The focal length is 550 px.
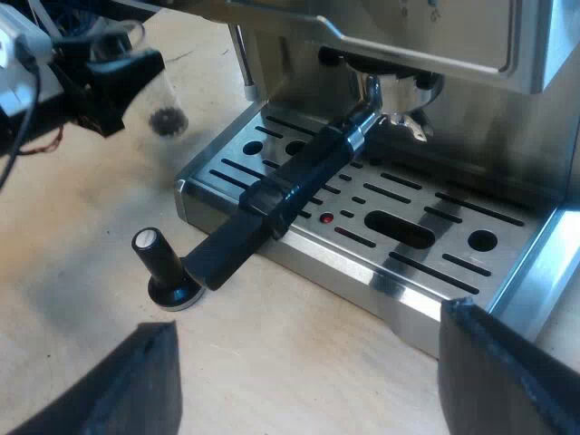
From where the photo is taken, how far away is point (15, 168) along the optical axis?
66.9 centimetres

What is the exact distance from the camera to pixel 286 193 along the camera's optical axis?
306 millimetres

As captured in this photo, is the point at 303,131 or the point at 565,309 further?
the point at 303,131

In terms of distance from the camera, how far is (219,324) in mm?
459

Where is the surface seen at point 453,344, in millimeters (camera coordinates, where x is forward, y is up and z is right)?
(109, -23, 30)

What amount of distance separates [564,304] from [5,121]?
1.482ft

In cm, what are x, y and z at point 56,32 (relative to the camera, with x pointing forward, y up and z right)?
(243.8, 85.6, -105.5)

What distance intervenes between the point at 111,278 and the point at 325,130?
28.8 centimetres

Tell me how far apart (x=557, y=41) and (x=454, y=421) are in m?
0.16

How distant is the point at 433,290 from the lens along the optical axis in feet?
1.22

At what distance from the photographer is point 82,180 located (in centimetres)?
62.4

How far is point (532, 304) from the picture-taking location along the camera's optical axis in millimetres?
354

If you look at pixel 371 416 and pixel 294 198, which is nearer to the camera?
pixel 294 198

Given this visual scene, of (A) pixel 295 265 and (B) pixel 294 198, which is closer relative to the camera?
(B) pixel 294 198

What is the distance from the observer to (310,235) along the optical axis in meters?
0.43

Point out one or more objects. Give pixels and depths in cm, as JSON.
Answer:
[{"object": "table", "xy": [82, 272], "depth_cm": 53.2}]

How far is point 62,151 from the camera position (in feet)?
2.19

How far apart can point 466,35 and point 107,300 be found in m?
0.40
